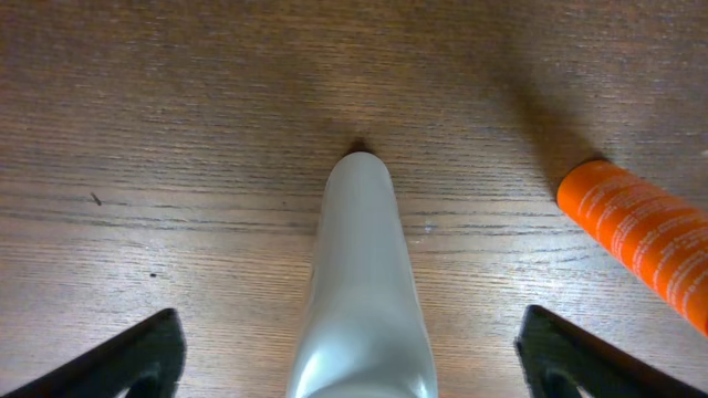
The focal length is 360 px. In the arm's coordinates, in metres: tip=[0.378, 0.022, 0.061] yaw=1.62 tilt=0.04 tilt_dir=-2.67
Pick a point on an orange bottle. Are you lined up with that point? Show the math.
Orange bottle: pixel (649, 228)
Going straight down, the gripper lands at: (356, 209)
Gap right in the image ≈ 0.092 m
Gap up in the image ≈ 0.017 m (measured parallel to the ground, though from here the point appears below the landing spot)
Image right, in the arm's axes = (cos(yaw), sin(yaw)) = (cos(1.62), sin(1.62)) = (-0.049, 0.999)
Image up, in the arm's axes = (-sin(yaw), cos(yaw)) = (-0.999, -0.049)
Move = gap right · image right + gap up · image up = 0.092 · (-0.049, 0.999) + 0.017 · (-0.999, -0.049) = (-0.021, 0.091) m
Goal = tip + move = (0.378, 0.022) + (-0.021, 0.091) = (0.357, 0.113) m
Distance to move = √((-0.021)² + 0.091²) = 0.093 m
Lined up (within 0.02 m)? 0.093 ≥ 0.02, so no
